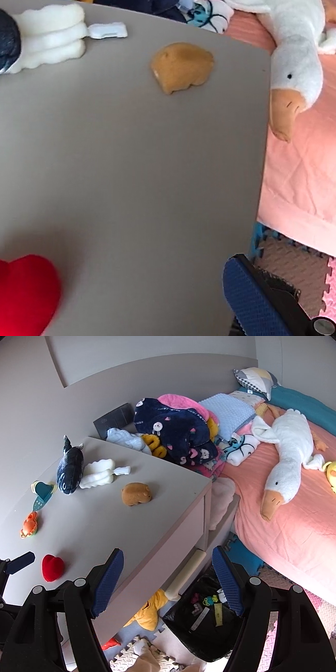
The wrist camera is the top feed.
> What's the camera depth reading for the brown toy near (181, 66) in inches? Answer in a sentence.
The estimated depth of the brown toy near (181, 66) from the camera is 8.4 inches.
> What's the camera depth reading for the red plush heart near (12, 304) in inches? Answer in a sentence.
The estimated depth of the red plush heart near (12, 304) from the camera is 4.6 inches.
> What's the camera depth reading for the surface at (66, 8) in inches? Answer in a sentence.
The estimated depth of the surface at (66, 8) from the camera is 8.9 inches.
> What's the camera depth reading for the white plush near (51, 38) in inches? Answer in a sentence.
The estimated depth of the white plush near (51, 38) from the camera is 8.7 inches.
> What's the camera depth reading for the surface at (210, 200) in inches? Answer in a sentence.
The estimated depth of the surface at (210, 200) from the camera is 7.5 inches.
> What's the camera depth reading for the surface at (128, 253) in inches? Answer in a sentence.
The estimated depth of the surface at (128, 253) from the camera is 6.4 inches.
